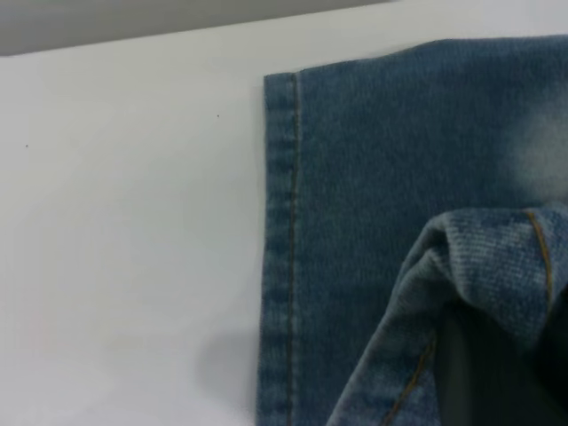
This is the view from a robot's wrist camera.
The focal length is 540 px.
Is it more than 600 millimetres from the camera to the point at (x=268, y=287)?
No.
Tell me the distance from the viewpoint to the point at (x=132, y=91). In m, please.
About 0.278 metres.
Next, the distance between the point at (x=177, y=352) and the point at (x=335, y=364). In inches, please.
About 2.7 inches.
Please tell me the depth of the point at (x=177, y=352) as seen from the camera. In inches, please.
About 9.3 inches.
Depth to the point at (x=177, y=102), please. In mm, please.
About 277 millimetres.
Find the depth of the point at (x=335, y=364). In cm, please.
About 22.9 centimetres.
